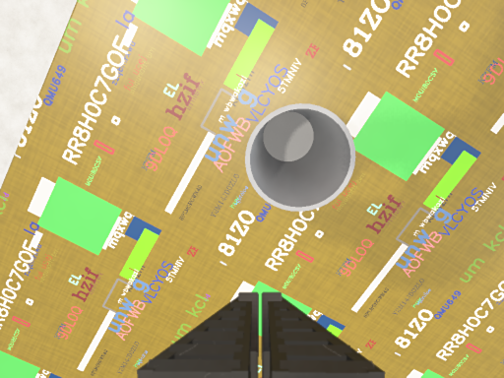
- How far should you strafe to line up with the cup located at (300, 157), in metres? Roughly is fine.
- 0.03 metres to the right
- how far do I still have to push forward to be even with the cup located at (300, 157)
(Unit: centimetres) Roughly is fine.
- 22 centimetres
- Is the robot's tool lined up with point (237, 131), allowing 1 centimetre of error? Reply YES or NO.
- NO
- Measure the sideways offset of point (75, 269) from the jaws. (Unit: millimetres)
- 175 millimetres to the left
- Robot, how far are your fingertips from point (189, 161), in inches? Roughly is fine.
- 9 inches
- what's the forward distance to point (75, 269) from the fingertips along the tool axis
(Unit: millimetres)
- 215 millimetres
